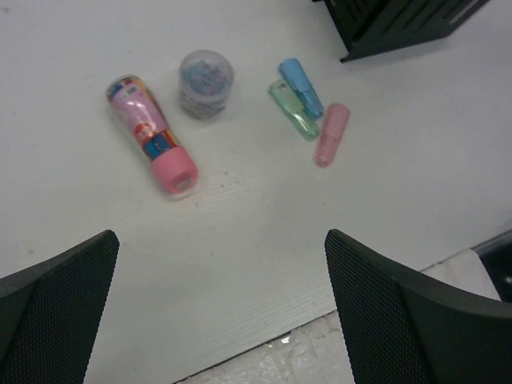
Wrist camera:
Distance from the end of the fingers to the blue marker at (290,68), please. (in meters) 0.351
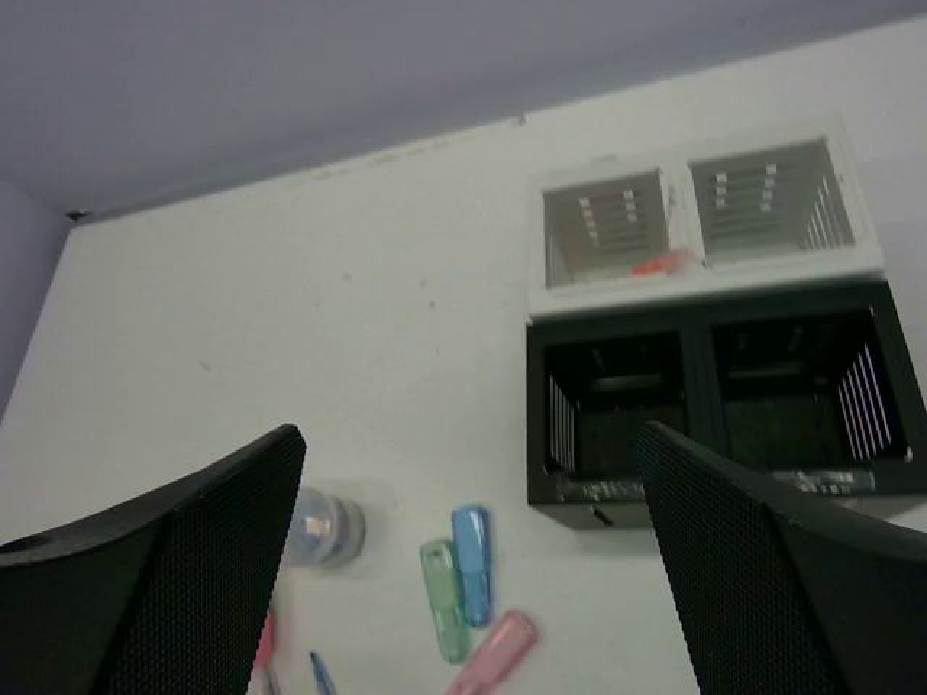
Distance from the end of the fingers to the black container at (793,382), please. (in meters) 0.306
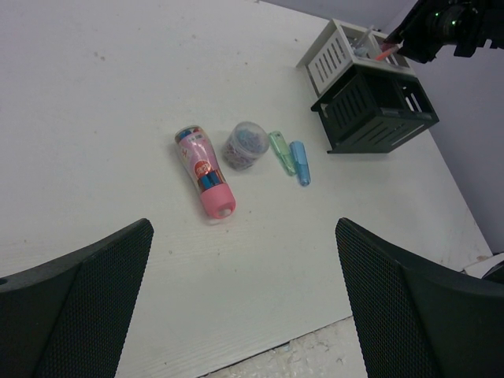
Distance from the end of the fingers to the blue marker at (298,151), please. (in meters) 0.421
